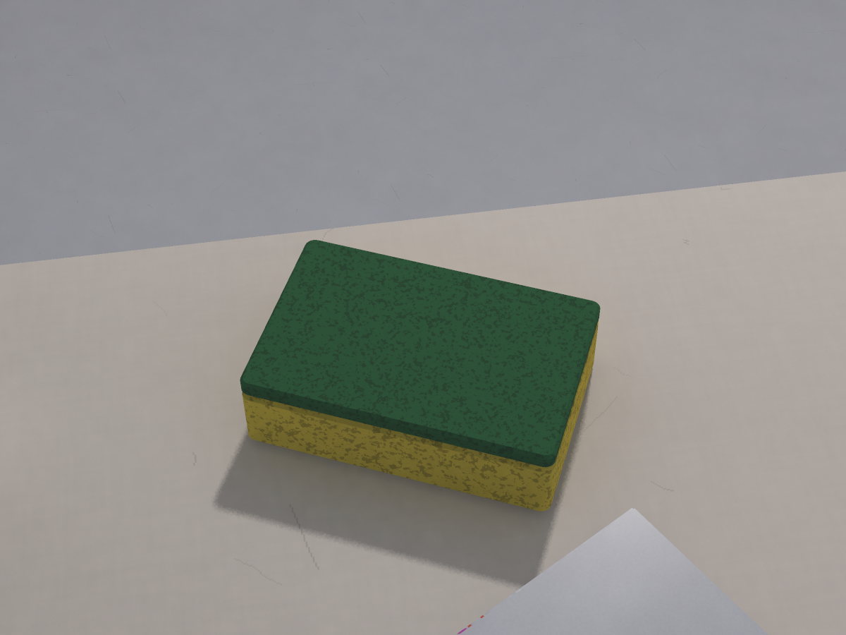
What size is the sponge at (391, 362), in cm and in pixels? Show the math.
Physical size: about 10.7 cm
Endpoints: (263, 330), (579, 409)
Size in the image = sqrt((579 - 263)^2 + (409 - 330)^2) = 326 px
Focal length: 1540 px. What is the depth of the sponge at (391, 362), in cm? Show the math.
Distance from the camera = focal length * physical size / size in the image = 1540 * 10.7 / 326 = 50.5 cm
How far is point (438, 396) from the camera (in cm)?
49.0
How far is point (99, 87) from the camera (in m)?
1.654
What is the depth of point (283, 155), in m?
1.582
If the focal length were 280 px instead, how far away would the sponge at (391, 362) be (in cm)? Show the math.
Distance from the camera = focal length * physical size / size in the image = 280 * 10.7 / 326 = 9.2 cm
